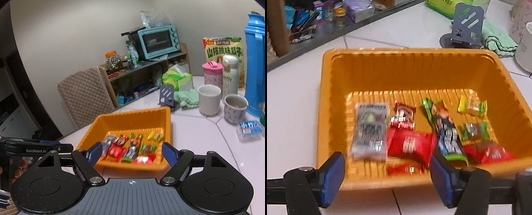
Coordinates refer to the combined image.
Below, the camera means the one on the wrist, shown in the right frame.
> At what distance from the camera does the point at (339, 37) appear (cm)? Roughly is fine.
51 cm
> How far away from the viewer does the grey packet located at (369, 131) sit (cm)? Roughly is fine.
33 cm
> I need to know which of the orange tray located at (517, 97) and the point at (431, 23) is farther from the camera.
the point at (431, 23)
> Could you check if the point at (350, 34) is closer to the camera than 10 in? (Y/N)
N
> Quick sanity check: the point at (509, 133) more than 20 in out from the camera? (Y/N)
N
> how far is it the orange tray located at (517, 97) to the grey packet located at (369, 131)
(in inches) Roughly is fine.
8 in
